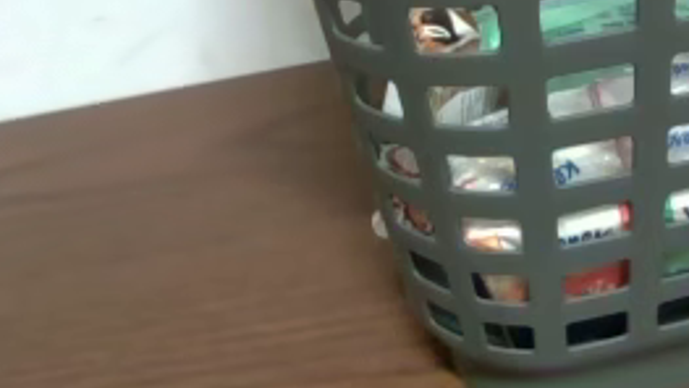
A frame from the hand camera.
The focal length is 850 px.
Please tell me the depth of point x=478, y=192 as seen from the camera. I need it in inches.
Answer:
9.4 in.
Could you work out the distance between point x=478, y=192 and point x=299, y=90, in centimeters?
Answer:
36.5 cm.
